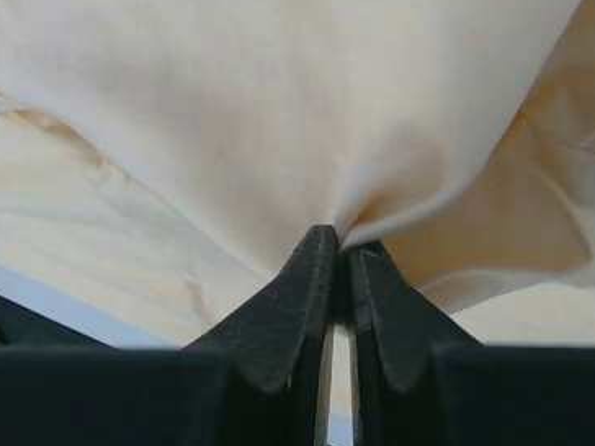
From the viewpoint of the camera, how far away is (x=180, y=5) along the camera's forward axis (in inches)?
7.19

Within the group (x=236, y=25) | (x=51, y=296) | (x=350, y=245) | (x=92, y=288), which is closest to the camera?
(x=350, y=245)

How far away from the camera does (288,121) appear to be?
17.6 centimetres

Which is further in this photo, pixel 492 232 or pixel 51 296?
pixel 51 296

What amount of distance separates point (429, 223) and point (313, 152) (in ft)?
0.14

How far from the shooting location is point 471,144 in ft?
0.46

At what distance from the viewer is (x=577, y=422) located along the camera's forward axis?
0.03 meters

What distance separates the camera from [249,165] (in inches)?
7.38

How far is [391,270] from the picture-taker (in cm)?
11.1

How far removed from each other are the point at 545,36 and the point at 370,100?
0.04 m

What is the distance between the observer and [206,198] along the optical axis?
0.20 meters

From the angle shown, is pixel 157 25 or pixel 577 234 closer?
pixel 577 234

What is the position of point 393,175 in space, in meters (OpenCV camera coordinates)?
(0.022, -0.011, 0.144)

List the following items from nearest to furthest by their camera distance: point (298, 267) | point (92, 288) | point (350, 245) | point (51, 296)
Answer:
1. point (298, 267)
2. point (350, 245)
3. point (92, 288)
4. point (51, 296)

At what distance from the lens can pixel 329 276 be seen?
11.0cm

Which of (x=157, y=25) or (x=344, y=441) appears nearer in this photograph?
(x=157, y=25)

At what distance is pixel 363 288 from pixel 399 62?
0.215 ft

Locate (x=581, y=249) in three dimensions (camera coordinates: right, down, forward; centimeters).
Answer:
(7.1, 0.7, 15.4)

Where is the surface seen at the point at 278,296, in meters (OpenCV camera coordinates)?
(-0.003, 0.011, 0.099)

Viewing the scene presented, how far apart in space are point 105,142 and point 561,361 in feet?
0.68

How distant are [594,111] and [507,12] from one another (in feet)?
0.10

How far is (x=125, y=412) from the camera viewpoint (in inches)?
1.23

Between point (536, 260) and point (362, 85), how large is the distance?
0.199ft
